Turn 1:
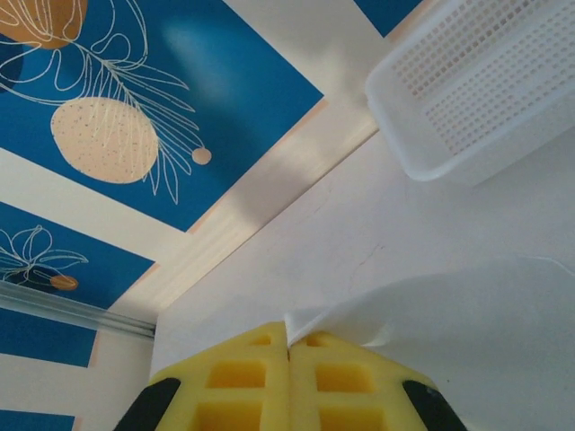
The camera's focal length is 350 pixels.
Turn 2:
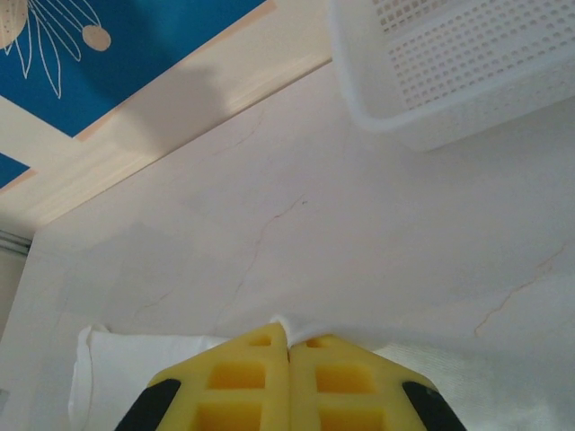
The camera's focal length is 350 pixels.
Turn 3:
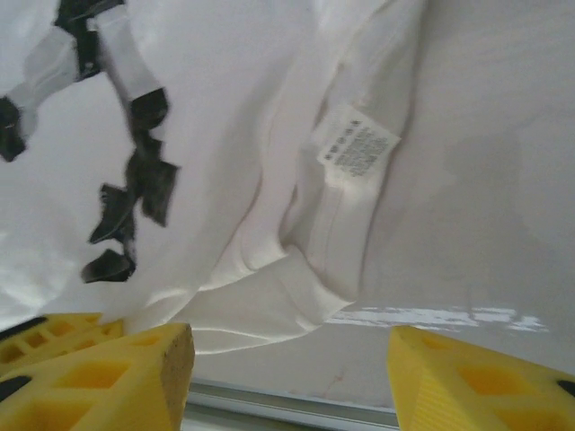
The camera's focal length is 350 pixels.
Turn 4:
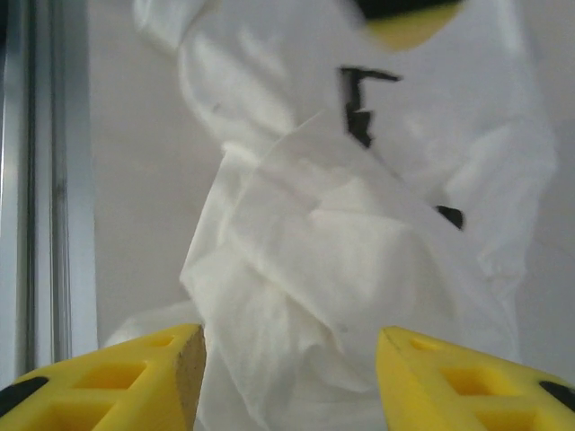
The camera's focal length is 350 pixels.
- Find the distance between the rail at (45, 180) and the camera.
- approximately 21.2 cm
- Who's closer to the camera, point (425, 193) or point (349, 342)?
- point (349, 342)
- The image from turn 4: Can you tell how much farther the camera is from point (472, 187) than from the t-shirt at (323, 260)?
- approximately 15.1 cm
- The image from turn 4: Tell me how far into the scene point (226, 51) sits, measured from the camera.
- approximately 27.9 cm
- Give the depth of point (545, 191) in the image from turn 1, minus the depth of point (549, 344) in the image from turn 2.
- 13.0 cm
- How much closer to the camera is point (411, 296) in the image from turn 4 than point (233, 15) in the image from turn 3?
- 3.8 cm
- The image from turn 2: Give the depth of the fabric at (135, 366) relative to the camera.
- approximately 47.4 cm
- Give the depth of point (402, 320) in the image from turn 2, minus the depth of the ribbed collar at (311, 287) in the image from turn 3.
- 13.1 cm
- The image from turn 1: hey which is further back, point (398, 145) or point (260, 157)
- point (260, 157)
